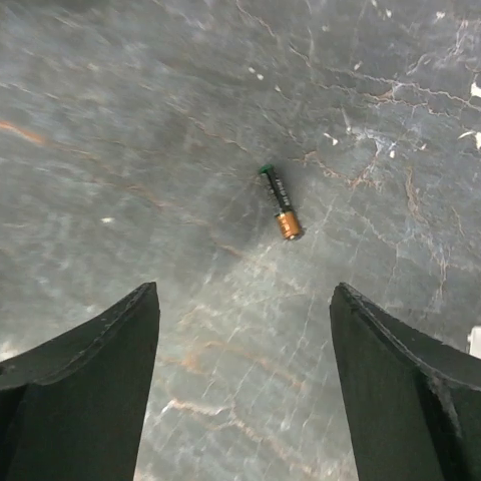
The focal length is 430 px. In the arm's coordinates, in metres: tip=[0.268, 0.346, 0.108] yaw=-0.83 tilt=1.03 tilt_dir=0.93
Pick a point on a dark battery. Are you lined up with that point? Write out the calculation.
Dark battery: pixel (285, 214)
Spot straight below the gripper: (299, 290)
Gap right in the picture ≈ -0.005 m
Gap up in the picture ≈ 0.042 m
Picture right, in the arm's axes = (cos(yaw), sin(yaw)) = (cos(-0.83), sin(-0.83)) = (0.675, -0.738)
Picture up, in the arm's axes = (-sin(yaw), cos(yaw)) = (0.738, 0.675)
Move = gap right × picture right + gap up × picture up = -0.005 × (0.675, -0.738) + 0.042 × (0.738, 0.675) = (0.028, 0.032) m
New position = tip + move = (0.268, 0.346) + (0.028, 0.032) = (0.296, 0.378) m
Length of the move = √(0.028² + 0.032²) = 0.043 m
Lined up (within 0.02 m)? 0.043 ≥ 0.02, so no
